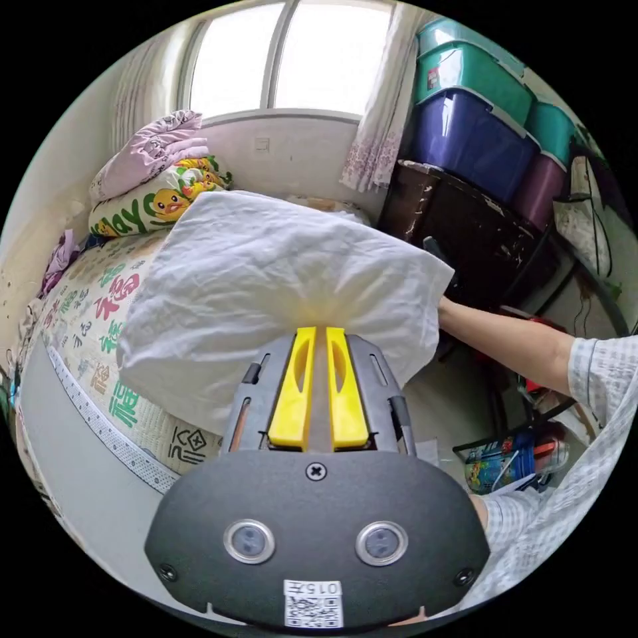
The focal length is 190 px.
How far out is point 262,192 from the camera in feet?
3.397

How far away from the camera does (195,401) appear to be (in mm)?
182

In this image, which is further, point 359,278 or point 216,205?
point 216,205

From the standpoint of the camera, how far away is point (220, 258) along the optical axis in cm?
18.9

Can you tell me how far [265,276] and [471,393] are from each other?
1279 mm

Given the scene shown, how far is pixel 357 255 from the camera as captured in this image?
186 mm

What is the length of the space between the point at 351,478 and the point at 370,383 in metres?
0.044

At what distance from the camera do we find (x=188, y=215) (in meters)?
0.209

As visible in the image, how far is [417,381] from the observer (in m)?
0.912

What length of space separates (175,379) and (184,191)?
3.046ft

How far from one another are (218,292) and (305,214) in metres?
0.144

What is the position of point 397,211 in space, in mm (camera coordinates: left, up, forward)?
(-356, 532, 724)

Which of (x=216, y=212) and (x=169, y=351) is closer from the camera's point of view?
(x=169, y=351)

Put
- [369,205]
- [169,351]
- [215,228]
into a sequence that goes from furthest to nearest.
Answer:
1. [369,205]
2. [215,228]
3. [169,351]

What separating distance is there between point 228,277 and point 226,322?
0.049 meters

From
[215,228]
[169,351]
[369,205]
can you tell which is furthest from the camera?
[369,205]

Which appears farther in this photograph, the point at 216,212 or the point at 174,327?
the point at 216,212

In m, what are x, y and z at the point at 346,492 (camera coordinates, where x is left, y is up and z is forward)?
(-0.007, -0.047, 0.040)

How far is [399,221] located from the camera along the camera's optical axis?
70.0 centimetres

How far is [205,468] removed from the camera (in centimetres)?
4.2

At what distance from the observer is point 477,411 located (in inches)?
30.93

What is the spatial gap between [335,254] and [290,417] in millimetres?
166

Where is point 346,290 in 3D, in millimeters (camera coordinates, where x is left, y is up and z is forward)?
(-25, 35, 179)
